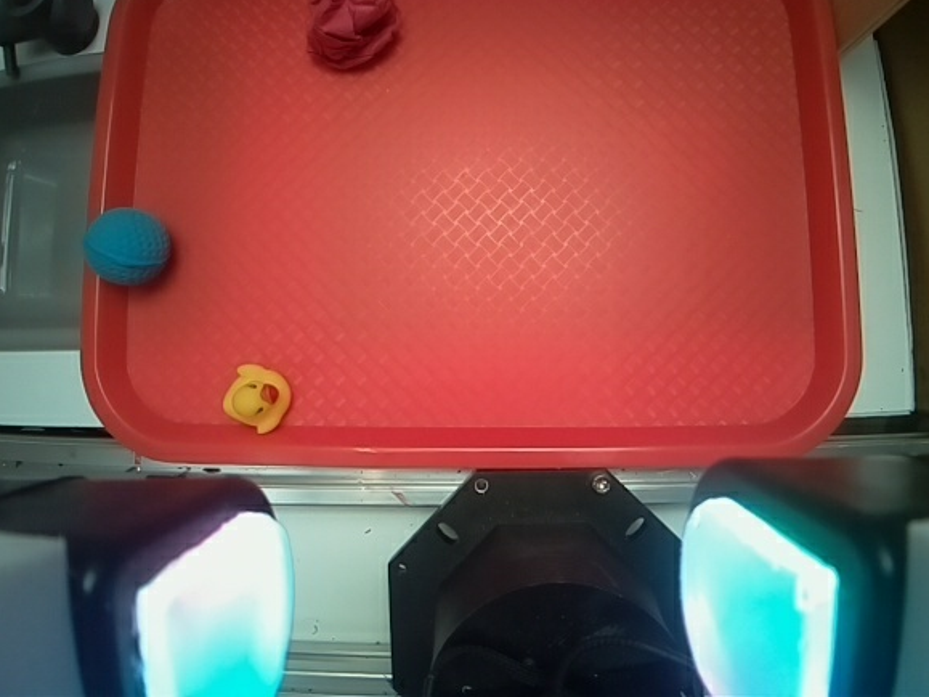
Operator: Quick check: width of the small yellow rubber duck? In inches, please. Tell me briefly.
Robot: It measures about 1.2 in.
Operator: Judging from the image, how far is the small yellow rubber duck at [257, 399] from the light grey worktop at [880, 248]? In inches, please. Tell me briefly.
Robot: Straight line: 13.7 in.
